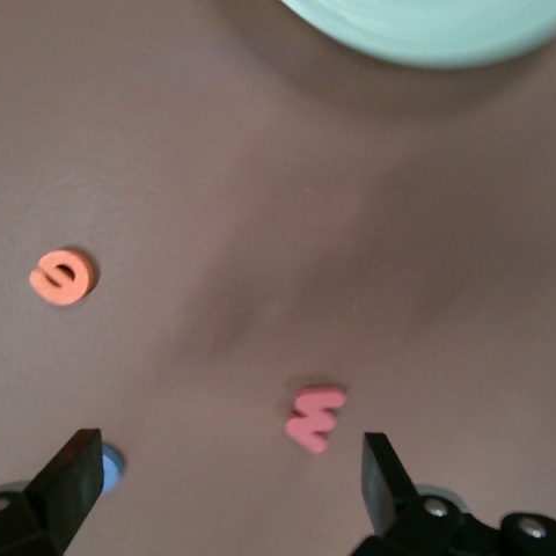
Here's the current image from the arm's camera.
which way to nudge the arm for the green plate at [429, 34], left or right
The answer is right.
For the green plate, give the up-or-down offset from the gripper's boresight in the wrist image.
Roughly 16.1 centimetres up.
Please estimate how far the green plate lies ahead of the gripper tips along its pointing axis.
It's 4.6 centimetres.
